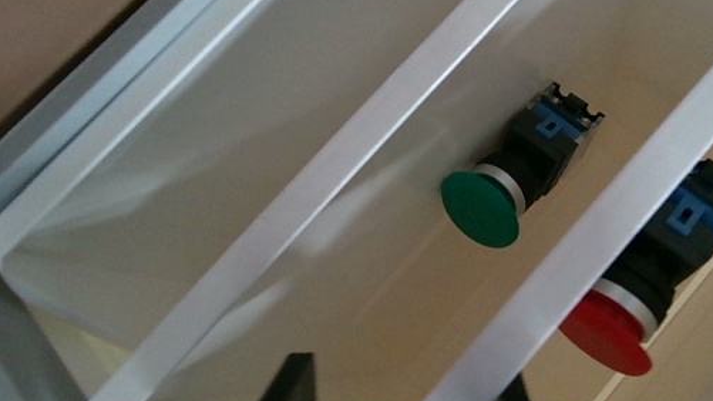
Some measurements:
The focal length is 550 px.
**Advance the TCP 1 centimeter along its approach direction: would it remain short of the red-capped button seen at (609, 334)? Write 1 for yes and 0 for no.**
1

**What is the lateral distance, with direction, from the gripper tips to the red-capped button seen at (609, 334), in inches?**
2.8 right

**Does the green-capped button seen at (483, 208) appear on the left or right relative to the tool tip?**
right

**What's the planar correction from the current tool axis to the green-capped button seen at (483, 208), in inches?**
1.2 right, then 1.7 up

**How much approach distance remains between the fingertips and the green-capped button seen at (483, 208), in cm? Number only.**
6.2

